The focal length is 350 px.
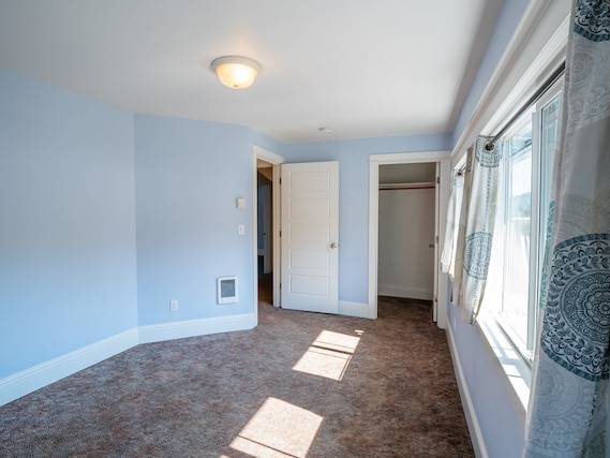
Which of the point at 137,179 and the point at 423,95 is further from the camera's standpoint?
the point at 137,179

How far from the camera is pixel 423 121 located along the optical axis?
375 centimetres

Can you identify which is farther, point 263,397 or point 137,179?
point 137,179

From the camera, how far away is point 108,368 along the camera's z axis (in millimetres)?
2984

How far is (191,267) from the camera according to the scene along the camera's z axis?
374 centimetres

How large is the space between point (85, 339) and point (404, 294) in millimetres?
4463

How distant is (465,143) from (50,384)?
3833mm

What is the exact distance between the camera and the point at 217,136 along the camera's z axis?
382 centimetres

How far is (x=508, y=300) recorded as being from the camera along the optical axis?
213cm

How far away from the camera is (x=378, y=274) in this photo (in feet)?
19.4

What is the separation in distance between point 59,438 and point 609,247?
8.98 ft

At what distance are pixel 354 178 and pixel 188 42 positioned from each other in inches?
112

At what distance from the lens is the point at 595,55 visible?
27.7 inches

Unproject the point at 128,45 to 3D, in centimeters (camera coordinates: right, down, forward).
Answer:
(-108, -111, 208)

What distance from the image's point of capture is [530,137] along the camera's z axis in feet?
5.74

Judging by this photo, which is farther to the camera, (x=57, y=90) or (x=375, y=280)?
(x=375, y=280)

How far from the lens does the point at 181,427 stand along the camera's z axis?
7.11ft

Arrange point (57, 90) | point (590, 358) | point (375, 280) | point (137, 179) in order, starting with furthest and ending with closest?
point (375, 280) → point (137, 179) → point (57, 90) → point (590, 358)

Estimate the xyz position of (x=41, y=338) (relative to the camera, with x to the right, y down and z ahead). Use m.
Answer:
(-2.05, 0.85, 2.64)

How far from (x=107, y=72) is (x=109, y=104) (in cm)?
82

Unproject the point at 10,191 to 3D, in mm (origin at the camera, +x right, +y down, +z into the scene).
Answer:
(-2103, -267, 2407)

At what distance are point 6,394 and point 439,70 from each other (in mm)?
3803

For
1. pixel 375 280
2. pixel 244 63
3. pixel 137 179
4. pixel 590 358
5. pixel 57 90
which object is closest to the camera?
pixel 590 358
